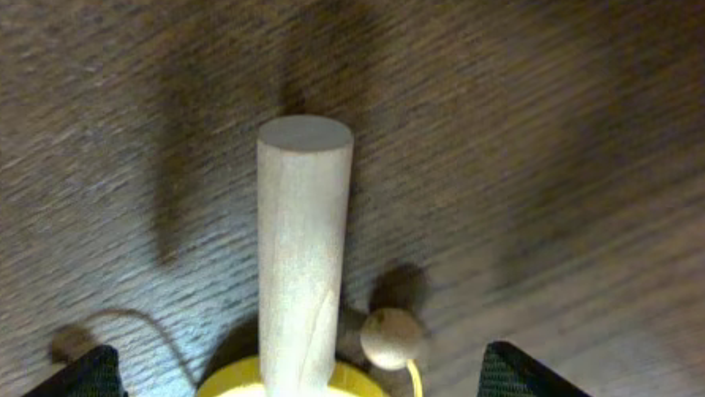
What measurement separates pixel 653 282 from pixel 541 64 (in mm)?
53

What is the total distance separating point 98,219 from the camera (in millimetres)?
100

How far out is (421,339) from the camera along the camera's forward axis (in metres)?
0.107

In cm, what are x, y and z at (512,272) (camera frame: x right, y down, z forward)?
(3.2, 1.5, 10.8)

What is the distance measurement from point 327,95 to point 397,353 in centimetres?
5.2

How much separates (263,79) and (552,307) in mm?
75

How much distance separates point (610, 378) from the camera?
0.120m

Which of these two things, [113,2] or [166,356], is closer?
[113,2]

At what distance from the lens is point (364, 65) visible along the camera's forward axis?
89 millimetres

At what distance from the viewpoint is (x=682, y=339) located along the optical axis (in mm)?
116

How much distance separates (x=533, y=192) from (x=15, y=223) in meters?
0.104

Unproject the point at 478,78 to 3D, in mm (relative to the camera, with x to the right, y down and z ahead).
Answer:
(22, -21, 91)

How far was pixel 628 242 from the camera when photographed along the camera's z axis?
0.105 m

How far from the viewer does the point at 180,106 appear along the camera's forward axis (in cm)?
9.1

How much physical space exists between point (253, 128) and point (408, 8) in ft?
0.112

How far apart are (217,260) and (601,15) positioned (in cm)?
8.3

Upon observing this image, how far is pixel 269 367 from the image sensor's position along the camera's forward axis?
10.0 cm

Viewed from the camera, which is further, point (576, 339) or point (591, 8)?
point (576, 339)

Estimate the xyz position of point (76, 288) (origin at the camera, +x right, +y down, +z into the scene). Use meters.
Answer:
(-0.060, 0.020, 0.107)

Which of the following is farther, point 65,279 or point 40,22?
point 65,279

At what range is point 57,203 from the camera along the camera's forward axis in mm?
98
